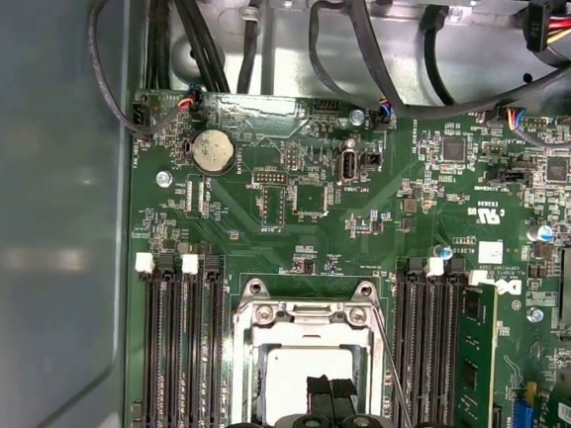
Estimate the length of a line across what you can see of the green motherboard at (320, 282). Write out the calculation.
Actual span ≈ 22.5 cm
Edges: (128, 282), (560, 282)
Apparent span = 560 - 128 = 432 px
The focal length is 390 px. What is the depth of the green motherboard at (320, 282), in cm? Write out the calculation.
Distance from the camera = focal length · actual span / apparent span = 390 · 22.5 / 432 = 20.3 cm
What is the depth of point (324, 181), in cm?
19.8
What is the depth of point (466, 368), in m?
0.189
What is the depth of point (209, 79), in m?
0.202
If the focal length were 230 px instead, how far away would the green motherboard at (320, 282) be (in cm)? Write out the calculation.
Distance from the camera = focal length · actual span / apparent span = 230 · 22.5 / 432 = 12.0 cm
